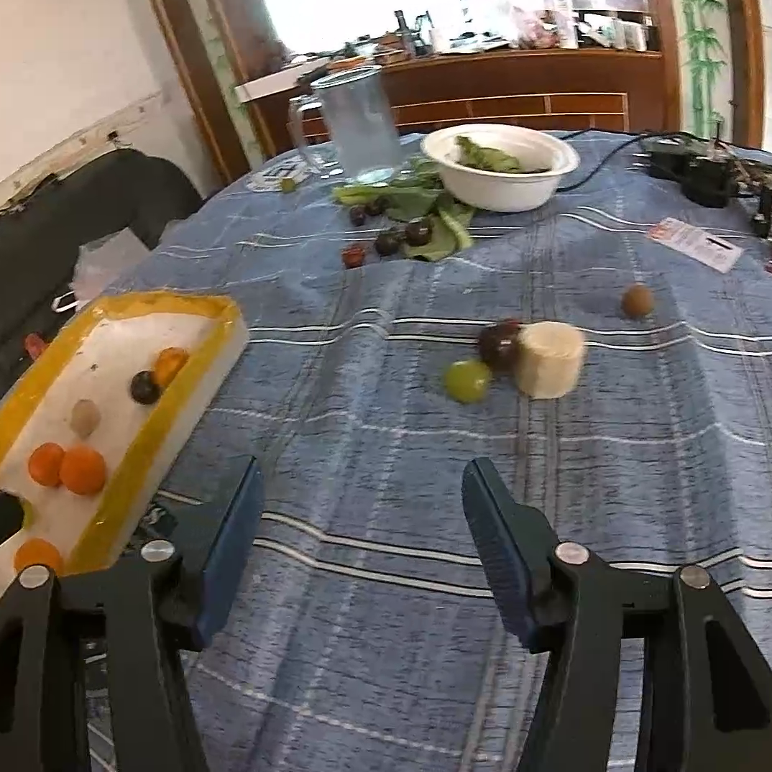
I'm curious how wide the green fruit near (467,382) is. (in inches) Approximately 1.0 inches
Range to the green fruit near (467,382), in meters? Approximately 0.235 meters
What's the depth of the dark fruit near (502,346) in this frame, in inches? Approximately 9.0 inches
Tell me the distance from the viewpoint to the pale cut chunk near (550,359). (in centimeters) Approximately 21.7 centimeters
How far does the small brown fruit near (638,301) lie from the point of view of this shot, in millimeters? Approximately 245 millimeters
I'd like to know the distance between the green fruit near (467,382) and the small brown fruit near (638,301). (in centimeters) Approximately 13.2 centimeters
